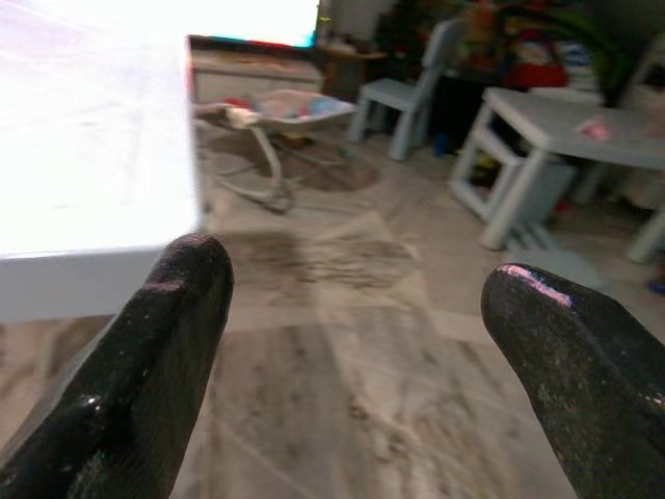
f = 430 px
How far is the spot at pixel (561, 419) from me, looking through this camera? Write numbers in words. Answer: three inches
Please determine whether the spot at pixel (435, 366) is closer to the camera than the spot at pixel (171, 161). Answer: no
depth check: the spot at pixel (57, 128) vs the spot at pixel (379, 369), which is farther Answer: the spot at pixel (379, 369)
Estimate how far from the lens the spot at pixel (366, 483) is. Write numbers in words. Answer: thirty-four inches
What is the distance between the camera and the spot at pixel (40, 368)? Write numbers in words. Answer: thirty-six inches
How far is the spot at pixel (40, 368) located from the spot at pixel (57, 128)? Write numbers in words. Answer: thirty-three inches
